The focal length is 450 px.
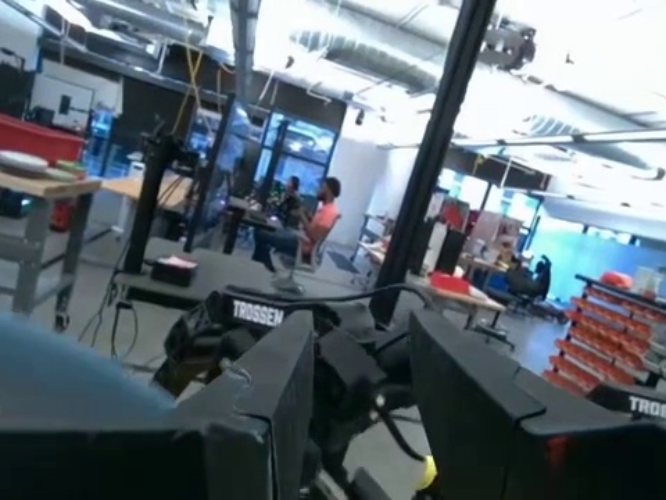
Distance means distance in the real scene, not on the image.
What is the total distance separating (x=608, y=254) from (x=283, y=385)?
21.750 ft

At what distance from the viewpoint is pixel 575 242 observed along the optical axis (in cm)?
594.1

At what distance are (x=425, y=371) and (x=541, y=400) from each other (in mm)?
32

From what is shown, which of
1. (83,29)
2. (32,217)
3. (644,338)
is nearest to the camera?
(32,217)

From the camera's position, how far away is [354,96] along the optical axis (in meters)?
6.147

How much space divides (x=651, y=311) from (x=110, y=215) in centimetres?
518.8

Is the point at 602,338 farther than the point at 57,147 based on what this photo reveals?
Yes

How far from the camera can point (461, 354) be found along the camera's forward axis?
0.079 m

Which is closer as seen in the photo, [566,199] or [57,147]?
[57,147]

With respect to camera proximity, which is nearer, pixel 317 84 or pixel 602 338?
pixel 602 338

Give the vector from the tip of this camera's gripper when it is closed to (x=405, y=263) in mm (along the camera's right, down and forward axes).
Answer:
(111, 2, 632)

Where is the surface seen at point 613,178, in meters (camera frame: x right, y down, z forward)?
(3.746, -0.951, 6.024)

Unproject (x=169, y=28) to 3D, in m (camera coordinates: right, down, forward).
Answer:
(-1.999, -2.709, 5.465)

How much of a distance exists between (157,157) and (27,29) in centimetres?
515.7

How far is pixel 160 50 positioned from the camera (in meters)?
5.650

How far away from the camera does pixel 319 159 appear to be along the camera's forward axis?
5.998 m

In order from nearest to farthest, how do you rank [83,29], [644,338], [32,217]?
[32,217] → [644,338] → [83,29]

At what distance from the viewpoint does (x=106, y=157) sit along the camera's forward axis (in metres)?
5.022

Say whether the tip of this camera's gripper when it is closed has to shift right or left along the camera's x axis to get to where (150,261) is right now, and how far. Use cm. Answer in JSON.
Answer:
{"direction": "left", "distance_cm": 54.3}

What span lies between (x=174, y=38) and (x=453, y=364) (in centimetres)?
643.3

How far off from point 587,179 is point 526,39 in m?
2.528

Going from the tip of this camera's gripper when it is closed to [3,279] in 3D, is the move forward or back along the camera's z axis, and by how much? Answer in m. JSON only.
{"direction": "forward", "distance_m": 2.193}

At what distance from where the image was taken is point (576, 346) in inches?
190.68

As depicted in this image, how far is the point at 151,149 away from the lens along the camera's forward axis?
1.217 metres

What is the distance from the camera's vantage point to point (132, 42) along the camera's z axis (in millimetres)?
5560

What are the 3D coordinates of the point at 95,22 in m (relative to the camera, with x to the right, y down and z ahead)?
(-2.946, -2.805, 5.490)

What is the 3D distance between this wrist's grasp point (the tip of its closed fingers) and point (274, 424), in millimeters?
52
